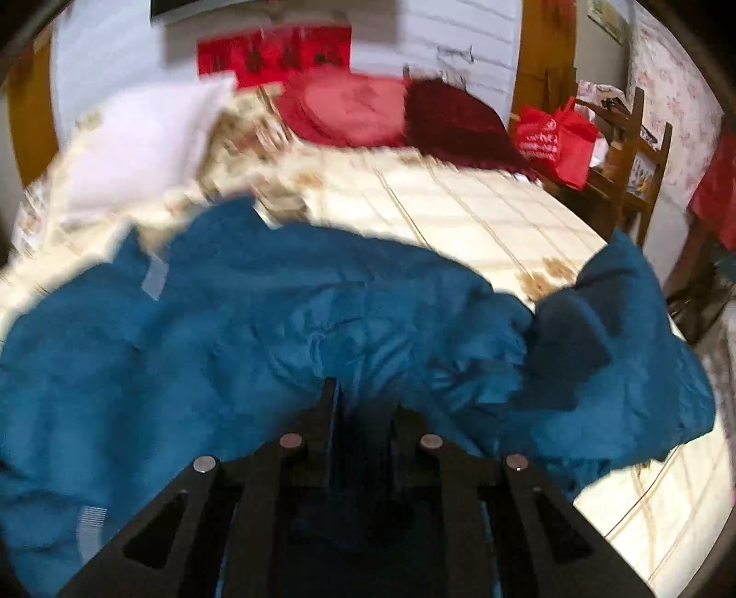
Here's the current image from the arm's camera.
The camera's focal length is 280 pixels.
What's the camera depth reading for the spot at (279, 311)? 6.2 inches
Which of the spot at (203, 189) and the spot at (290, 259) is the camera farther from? the spot at (203, 189)
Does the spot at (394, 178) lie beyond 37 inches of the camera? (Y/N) N
